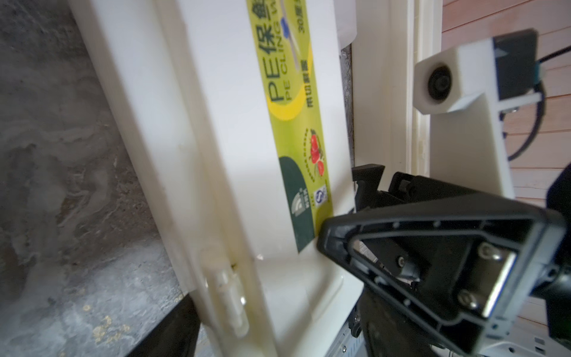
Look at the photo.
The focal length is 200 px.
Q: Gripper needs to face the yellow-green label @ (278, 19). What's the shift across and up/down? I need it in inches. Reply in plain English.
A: Needs 0.0 inches to the left and 4.1 inches up to point at the yellow-green label @ (278, 19).
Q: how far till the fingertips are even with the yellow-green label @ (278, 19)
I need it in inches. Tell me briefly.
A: Around 0.8 inches forward.
